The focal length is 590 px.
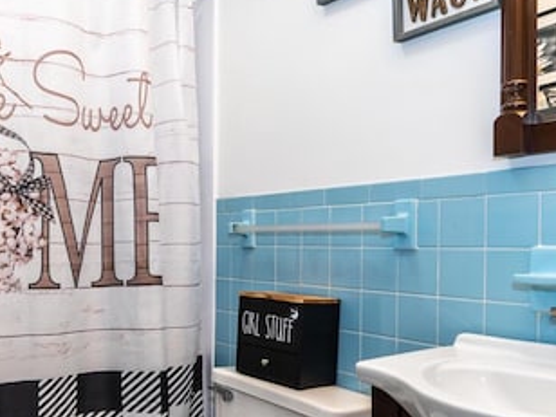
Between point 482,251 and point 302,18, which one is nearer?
point 482,251

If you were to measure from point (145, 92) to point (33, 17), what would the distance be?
0.39 meters

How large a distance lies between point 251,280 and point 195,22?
92 centimetres

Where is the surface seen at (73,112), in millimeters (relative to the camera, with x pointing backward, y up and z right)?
(-1708, 289, -619)

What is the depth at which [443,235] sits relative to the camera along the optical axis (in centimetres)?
132

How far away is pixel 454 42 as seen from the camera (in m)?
1.34

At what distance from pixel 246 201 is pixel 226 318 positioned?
0.39 metres

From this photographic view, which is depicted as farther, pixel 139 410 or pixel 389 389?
pixel 139 410

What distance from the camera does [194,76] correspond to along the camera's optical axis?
1.96 meters

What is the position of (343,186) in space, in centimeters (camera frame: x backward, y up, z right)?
(-154, 5, 16)

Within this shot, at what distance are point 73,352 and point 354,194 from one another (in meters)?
0.94

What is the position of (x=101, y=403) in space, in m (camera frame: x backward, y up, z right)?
(-1.72, -0.60, -0.54)

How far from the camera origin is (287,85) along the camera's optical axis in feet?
5.59

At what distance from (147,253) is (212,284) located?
0.27 meters

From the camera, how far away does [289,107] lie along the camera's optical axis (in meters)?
1.70

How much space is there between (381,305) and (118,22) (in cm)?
117

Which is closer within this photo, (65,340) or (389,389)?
(389,389)

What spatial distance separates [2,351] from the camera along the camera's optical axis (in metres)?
1.53

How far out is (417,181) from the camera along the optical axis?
54.2 inches

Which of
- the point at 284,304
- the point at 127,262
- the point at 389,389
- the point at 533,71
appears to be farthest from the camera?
the point at 127,262

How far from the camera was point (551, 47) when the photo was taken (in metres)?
1.19

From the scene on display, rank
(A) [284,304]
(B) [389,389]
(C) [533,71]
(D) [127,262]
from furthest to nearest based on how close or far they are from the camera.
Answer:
(D) [127,262] → (A) [284,304] → (C) [533,71] → (B) [389,389]

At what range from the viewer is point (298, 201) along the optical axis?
1.65m
